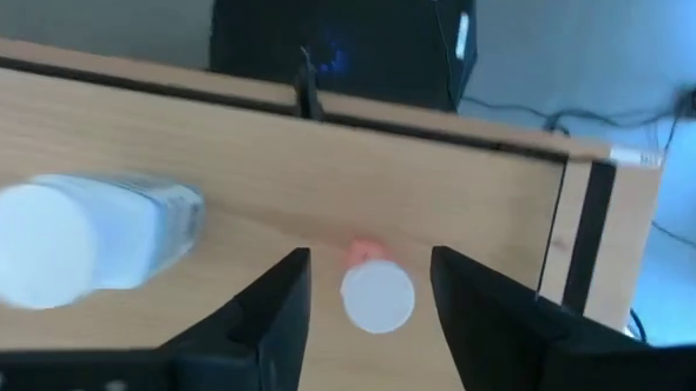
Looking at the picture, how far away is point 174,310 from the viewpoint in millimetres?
196

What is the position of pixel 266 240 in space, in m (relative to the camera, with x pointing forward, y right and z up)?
(0.194, -0.042, -0.023)

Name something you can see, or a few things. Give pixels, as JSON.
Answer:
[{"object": "pinkish-red bottle", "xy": [378, 297]}]

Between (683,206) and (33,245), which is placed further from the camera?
(683,206)

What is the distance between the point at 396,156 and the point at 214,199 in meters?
0.10

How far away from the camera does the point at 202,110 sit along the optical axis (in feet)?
0.61

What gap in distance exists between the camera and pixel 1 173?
185 mm

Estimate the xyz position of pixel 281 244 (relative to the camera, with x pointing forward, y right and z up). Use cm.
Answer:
(19.5, -3.4, -2.5)

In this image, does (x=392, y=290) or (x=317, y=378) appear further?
(x=317, y=378)

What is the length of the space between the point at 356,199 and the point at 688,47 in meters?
1.42

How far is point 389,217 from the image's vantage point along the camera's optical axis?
0.20m

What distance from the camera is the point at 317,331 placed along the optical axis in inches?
7.87

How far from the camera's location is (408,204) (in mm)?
196

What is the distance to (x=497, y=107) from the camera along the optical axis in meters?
1.12

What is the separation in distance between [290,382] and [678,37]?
1511 mm

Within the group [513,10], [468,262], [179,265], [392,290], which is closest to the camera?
[468,262]

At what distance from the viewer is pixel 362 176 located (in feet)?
0.64

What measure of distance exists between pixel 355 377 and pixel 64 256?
15.1cm
